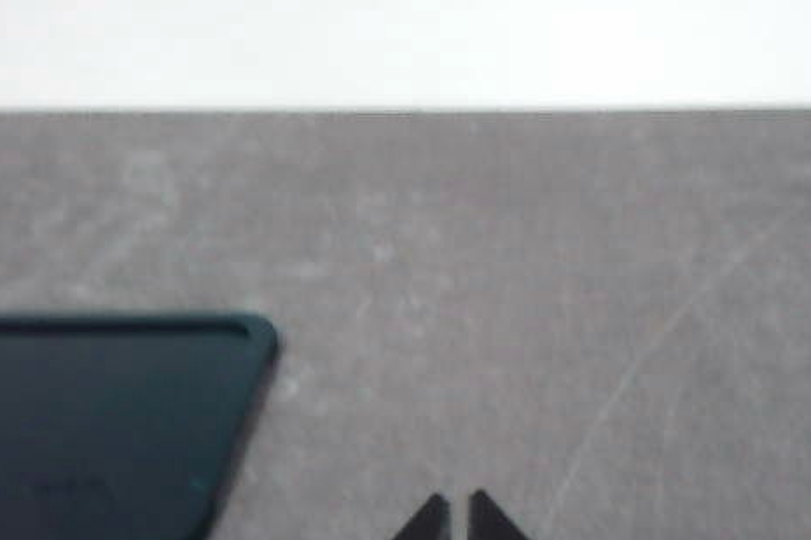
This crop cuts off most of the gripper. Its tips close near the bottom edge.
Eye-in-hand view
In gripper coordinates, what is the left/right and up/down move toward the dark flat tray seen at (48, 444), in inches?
The gripper should go 6.4in to the left and 3.4in down.

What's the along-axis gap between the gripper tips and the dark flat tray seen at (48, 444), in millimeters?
176mm more.

